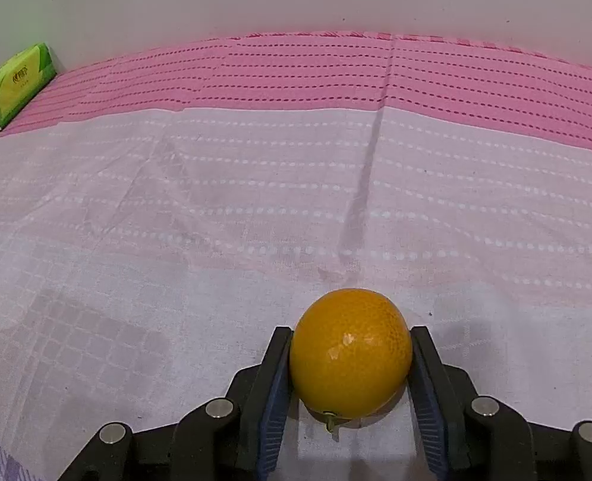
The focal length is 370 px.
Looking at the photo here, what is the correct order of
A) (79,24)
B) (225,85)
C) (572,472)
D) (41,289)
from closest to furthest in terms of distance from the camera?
(572,472)
(41,289)
(225,85)
(79,24)

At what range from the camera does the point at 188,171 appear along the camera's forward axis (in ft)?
0.664

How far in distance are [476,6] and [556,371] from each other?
1.046ft

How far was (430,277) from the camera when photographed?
136 mm

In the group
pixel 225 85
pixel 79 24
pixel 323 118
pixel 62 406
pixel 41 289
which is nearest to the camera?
pixel 62 406

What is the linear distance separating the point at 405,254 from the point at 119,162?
0.191m

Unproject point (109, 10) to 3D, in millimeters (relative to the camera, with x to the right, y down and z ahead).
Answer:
(-235, -272, 335)

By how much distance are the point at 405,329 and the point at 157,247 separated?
0.122 meters

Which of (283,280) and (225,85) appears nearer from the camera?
(283,280)

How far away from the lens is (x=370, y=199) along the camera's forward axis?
0.167 m

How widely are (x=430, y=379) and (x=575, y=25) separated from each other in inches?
14.53

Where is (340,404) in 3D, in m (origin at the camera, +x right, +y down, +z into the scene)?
(0.011, 0.044, 0.090)

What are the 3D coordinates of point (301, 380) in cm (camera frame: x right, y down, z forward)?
(0.1, 3.9, 9.7)

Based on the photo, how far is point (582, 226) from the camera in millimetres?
142

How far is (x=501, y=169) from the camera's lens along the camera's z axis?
174 mm

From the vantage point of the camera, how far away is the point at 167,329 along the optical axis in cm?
13.8

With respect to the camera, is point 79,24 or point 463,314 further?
point 79,24

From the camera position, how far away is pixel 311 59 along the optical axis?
283 mm

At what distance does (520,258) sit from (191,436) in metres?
0.142

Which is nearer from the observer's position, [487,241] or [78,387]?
[78,387]

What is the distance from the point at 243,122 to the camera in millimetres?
228

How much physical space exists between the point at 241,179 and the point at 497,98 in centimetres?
18.8

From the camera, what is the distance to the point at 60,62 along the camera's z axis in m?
0.398
